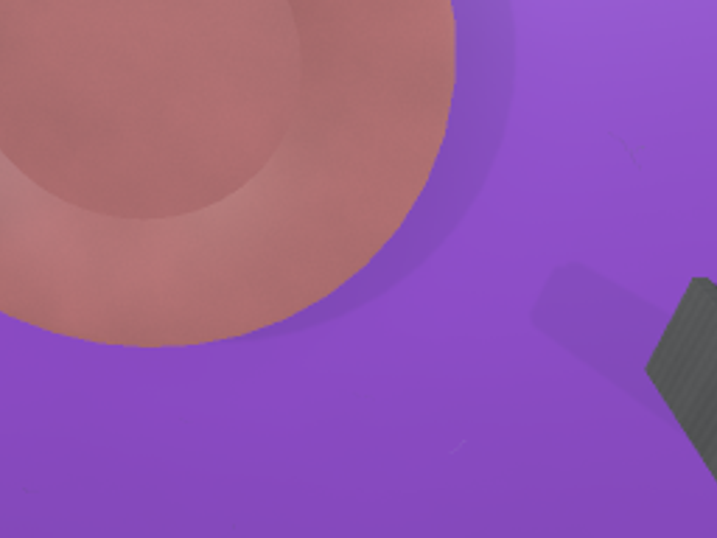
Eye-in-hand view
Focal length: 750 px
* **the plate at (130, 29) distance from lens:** 17 cm
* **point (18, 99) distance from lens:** 18 cm
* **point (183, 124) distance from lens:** 19 cm
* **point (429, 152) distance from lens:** 18 cm
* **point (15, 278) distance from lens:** 20 cm
